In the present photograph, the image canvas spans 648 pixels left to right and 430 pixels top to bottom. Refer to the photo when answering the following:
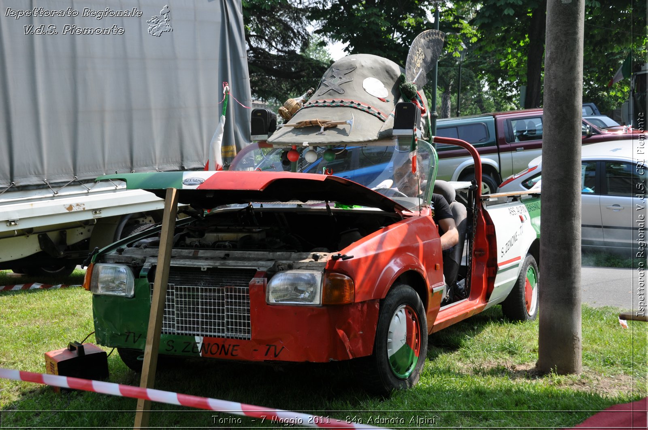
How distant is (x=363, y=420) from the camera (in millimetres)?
3807

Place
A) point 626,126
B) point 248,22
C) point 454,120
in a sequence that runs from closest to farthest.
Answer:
point 626,126 < point 454,120 < point 248,22

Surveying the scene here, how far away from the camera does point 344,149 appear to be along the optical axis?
5.49 metres

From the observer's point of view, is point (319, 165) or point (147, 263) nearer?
point (147, 263)

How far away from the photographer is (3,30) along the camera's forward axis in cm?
744

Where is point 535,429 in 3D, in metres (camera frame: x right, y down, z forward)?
(1.29, 1.31, 3.74)

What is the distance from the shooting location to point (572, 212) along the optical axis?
462 centimetres

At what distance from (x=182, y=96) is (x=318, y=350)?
23.1ft

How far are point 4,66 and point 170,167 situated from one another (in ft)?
9.32

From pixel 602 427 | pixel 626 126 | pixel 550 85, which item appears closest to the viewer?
pixel 602 427

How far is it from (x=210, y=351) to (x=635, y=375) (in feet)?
10.5

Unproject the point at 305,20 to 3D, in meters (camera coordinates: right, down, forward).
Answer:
(-0.65, -7.03, 22.11)

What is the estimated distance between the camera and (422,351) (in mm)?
4520

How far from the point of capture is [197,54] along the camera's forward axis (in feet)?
32.8

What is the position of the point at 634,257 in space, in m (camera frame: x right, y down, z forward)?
(4.23, 0.58, 8.36)

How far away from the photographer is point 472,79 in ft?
131

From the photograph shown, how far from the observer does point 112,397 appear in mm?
4430

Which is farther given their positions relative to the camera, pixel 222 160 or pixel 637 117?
pixel 222 160

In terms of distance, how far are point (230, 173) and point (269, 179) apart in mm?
294

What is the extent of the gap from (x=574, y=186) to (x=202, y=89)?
23.0 ft

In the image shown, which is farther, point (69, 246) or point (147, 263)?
point (69, 246)

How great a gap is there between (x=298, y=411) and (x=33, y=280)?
22.8 ft

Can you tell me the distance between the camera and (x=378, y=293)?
3947 millimetres
